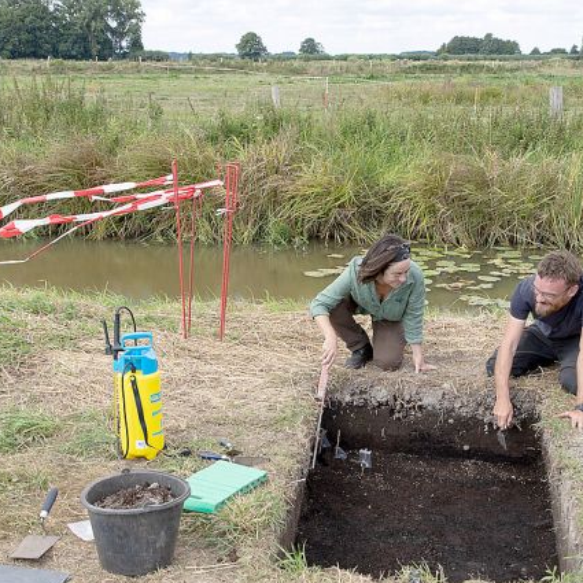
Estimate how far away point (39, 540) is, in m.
3.16
